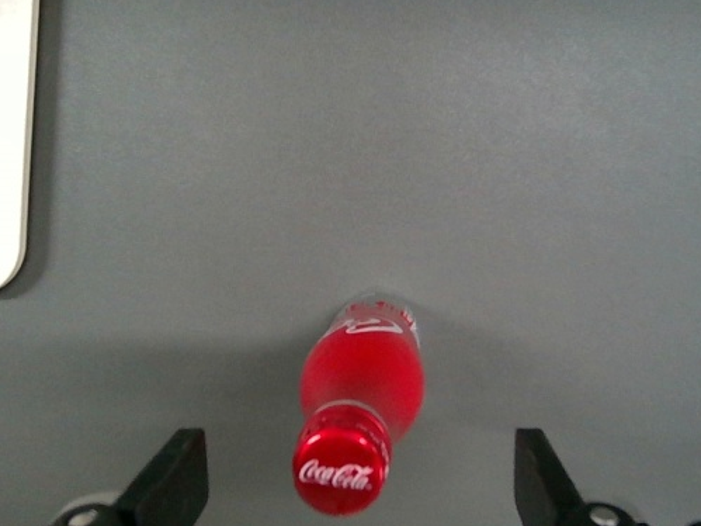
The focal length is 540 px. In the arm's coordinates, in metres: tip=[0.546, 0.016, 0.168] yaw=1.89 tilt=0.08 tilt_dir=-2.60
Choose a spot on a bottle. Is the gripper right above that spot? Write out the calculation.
Bottle: pixel (377, 393)
Spot straight below the gripper: (355, 434)
Error right in the image ≈ 0.005 m
Error up in the image ≈ 0.002 m
Image right, in the arm's axes = (cos(yaw), sin(yaw)) = (cos(1.89), sin(1.89)) = (-0.314, 0.949)
Image up, in the arm's axes = (-sin(yaw), cos(yaw)) = (-0.949, -0.314)
Move = error right × image right + error up × image up = 0.005 × (-0.314, 0.949) + 0.002 × (-0.949, -0.314) = (-0.003, 0.004) m
Goal = tip + move = (0.546, 0.016) + (-0.003, 0.004) = (0.543, 0.020) m
Length of the move = √((-0.003)² + 0.004²) = 0.005 m
Lined up (within 0.02 m)? 0.005 < 0.02, so yes
